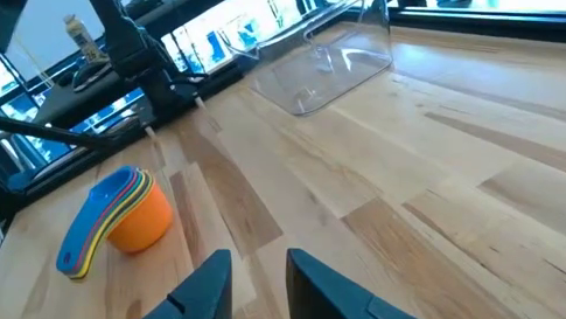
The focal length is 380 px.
Robot, how far are your fingertips from the orange bowl located at (x=142, y=227)?
A: 31 centimeters
B: 16 centimeters
C: 4 centimeters
D: 8 centimeters
-> A
